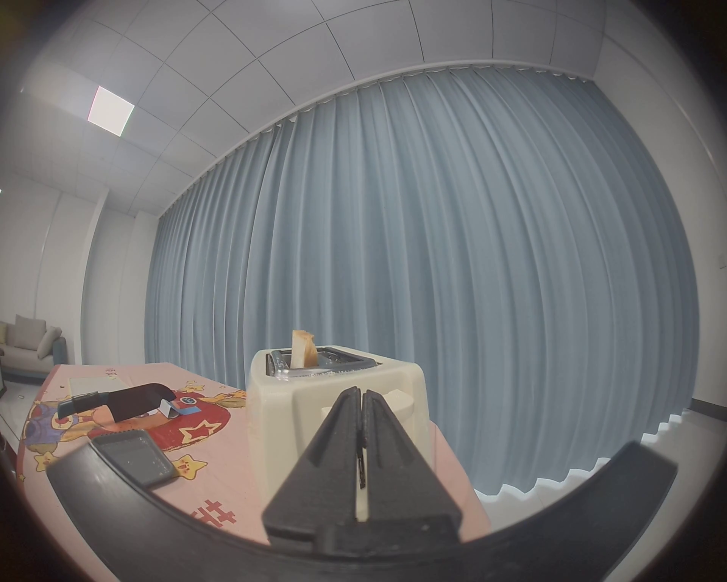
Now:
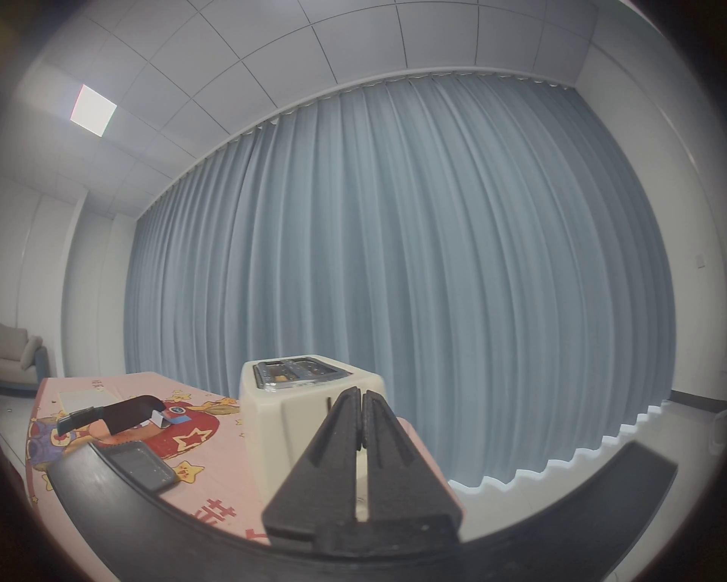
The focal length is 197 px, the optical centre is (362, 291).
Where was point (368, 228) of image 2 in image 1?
[390, 221]
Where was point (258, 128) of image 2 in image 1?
[277, 126]
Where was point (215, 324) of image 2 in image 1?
[234, 318]
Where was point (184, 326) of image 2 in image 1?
[203, 320]
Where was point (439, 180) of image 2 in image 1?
[462, 172]
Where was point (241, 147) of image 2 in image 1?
[260, 144]
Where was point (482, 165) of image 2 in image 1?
[506, 157]
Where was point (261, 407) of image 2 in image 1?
[268, 397]
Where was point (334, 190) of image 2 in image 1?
[354, 183]
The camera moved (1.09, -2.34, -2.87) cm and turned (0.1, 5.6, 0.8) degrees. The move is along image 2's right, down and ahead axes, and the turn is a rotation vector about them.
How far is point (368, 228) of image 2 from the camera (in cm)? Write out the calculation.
Same point in image 1: (390, 221)
Lens distortion: small
With the camera's turn undone = (390, 221) rotated by (-0.1, -5.6, -0.8) degrees = (370, 222)
Disparity in y = 222 - 228 = -6 px, too small to triangulate
Estimated depth ≈ 99.5 cm
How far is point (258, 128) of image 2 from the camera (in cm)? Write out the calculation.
Same point in image 1: (277, 126)
Lens distortion: too large to triangulate
Estimated depth ≈ 142.2 cm
